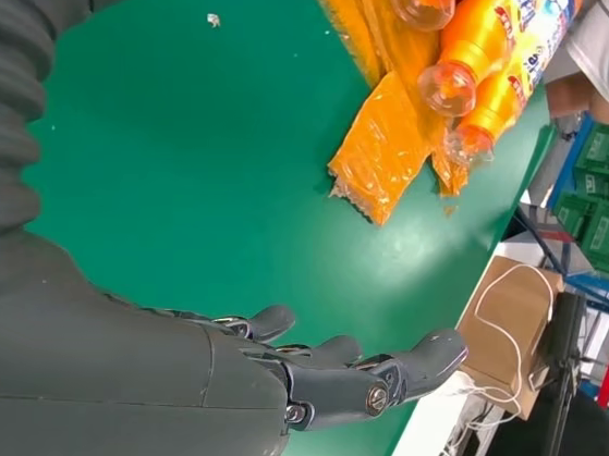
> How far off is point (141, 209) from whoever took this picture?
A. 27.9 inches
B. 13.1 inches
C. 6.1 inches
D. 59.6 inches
B
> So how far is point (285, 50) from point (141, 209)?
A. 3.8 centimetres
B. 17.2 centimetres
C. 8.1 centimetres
B
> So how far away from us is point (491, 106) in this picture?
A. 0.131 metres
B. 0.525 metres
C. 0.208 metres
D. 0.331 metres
B
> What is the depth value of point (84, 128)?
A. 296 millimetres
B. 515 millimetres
A
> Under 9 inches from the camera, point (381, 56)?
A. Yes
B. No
B
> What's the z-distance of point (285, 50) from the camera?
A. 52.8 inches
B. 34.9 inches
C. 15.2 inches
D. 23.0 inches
C
